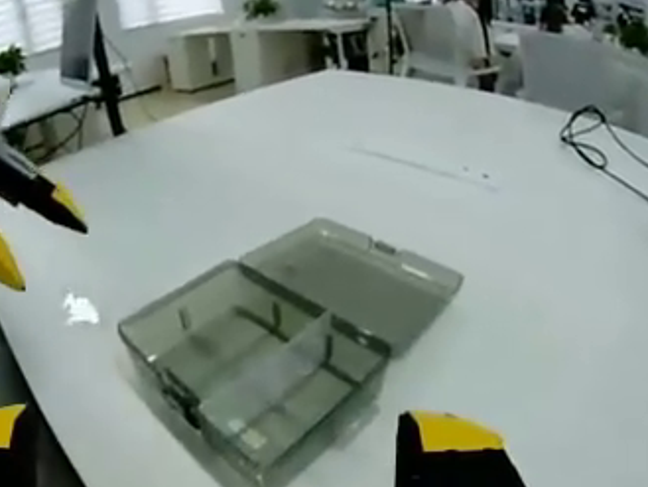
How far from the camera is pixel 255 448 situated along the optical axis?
0.24 meters

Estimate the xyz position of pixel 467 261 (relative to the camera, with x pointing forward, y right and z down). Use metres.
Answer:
(0.418, 0.152, 0.019)

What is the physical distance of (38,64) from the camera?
370.8 cm

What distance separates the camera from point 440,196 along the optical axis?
53.7 centimetres

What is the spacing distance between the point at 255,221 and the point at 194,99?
431.2cm

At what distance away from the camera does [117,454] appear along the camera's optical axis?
22.8cm

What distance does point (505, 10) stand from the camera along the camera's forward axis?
5635 mm

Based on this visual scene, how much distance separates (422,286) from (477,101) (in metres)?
0.81

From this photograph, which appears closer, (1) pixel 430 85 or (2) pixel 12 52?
(1) pixel 430 85

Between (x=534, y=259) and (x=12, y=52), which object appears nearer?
(x=534, y=259)

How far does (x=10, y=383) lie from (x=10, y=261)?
0.14m

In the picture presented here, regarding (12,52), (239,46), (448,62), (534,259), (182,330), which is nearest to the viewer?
(182,330)

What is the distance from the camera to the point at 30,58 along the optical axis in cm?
360.2

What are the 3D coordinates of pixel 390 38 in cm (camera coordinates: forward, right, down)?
(370.6, 75.0, -195.7)

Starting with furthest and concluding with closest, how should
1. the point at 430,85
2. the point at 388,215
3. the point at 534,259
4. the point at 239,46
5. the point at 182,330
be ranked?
the point at 239,46 → the point at 430,85 → the point at 388,215 → the point at 534,259 → the point at 182,330

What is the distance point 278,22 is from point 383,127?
3.81 m

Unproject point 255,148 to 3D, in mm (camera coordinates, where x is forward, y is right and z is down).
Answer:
(706, -117, -165)

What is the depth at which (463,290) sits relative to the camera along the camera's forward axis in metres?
0.38

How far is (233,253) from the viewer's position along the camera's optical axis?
43.5 cm

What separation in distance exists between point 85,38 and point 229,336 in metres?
0.86

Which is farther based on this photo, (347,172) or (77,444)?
(347,172)

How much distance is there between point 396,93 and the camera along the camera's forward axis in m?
1.03

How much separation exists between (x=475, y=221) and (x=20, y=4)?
5313mm
